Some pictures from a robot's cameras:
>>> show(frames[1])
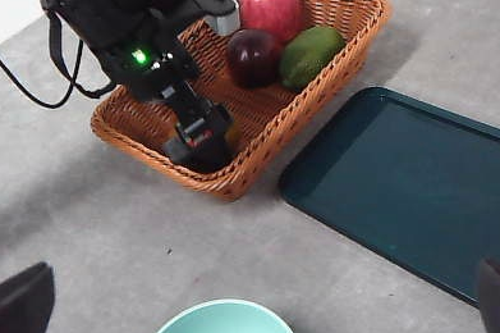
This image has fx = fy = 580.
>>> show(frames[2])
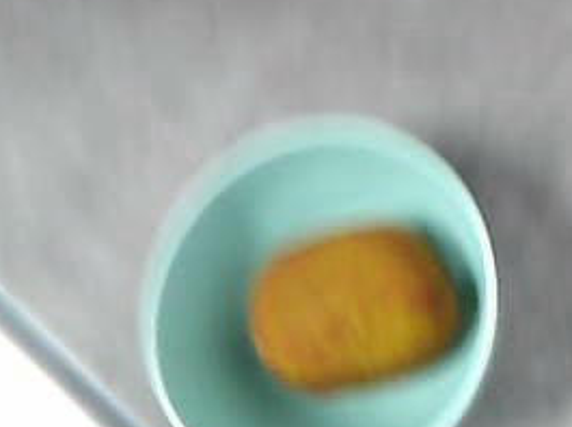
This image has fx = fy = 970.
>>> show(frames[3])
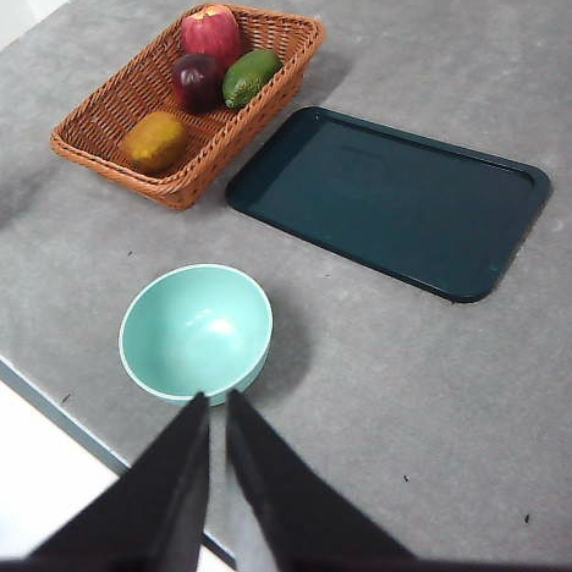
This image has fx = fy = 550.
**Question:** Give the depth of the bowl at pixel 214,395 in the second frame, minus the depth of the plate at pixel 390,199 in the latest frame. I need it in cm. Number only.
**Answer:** -18.9

